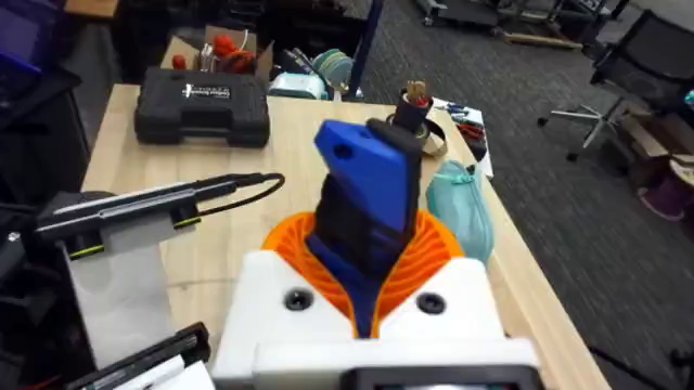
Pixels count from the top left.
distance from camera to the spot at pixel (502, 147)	234.9 centimetres
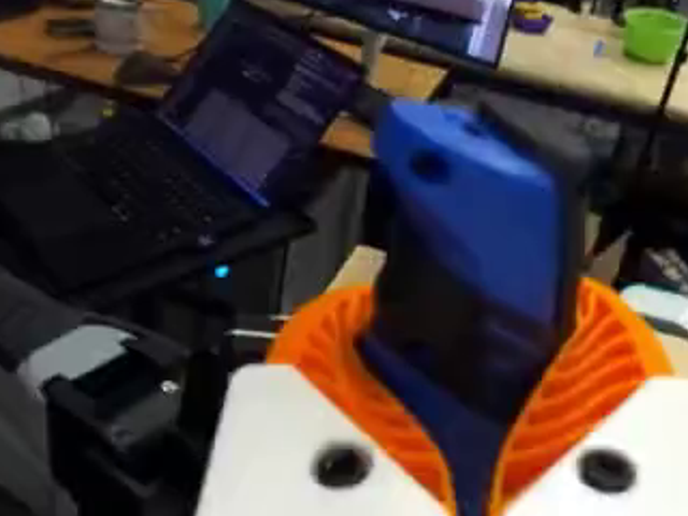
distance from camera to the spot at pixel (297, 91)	102.9 centimetres
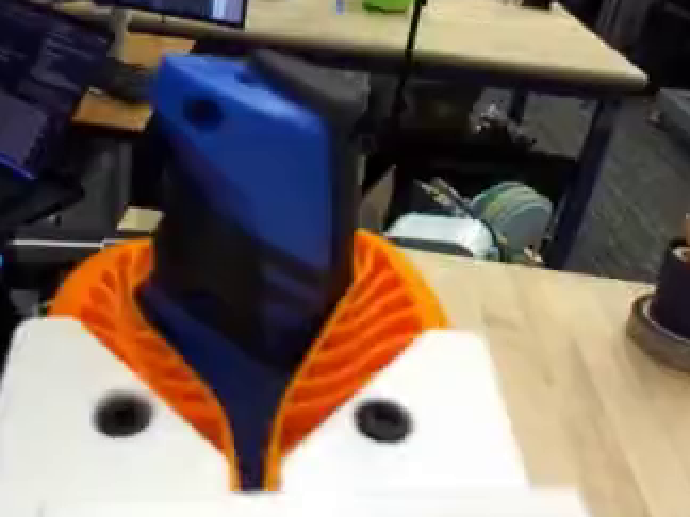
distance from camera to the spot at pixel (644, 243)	281.1 centimetres
